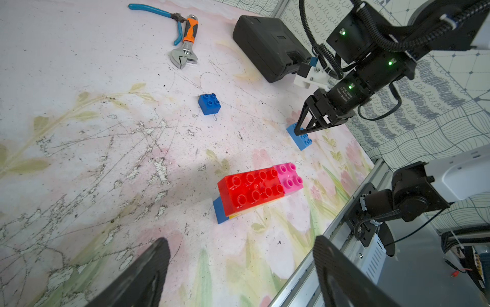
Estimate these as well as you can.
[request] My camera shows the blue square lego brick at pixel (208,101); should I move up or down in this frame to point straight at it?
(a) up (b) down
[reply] (a)
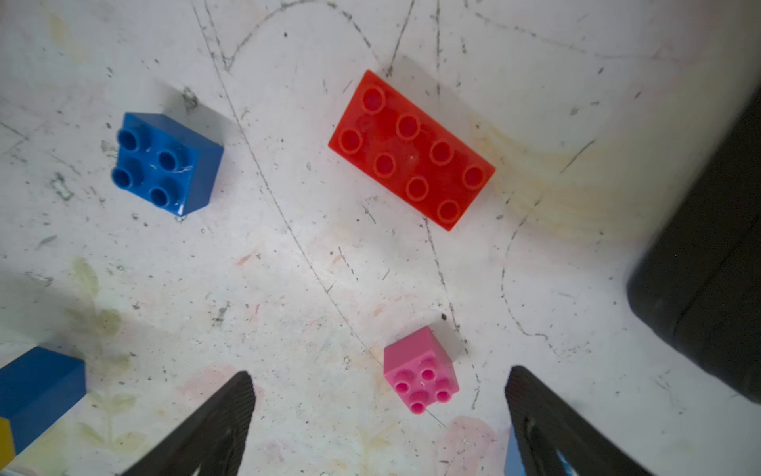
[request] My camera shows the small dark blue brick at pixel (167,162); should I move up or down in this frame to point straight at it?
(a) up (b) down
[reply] (a)
